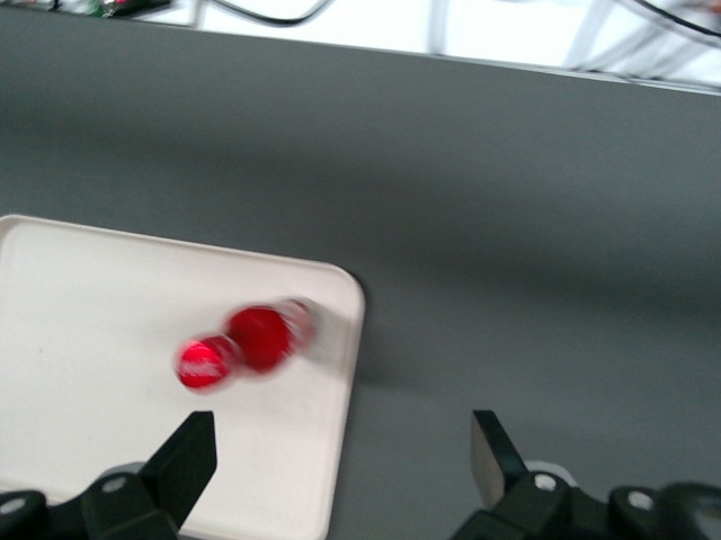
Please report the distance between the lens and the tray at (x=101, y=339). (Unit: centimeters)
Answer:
41.6 cm
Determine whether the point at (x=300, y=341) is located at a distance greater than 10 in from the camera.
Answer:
yes
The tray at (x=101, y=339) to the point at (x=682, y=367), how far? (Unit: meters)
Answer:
0.531 m
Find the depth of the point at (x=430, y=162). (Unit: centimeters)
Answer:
39.2 cm
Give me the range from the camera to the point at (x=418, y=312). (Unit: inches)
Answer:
15.4 in
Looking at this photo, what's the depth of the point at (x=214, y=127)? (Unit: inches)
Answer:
16.1 in
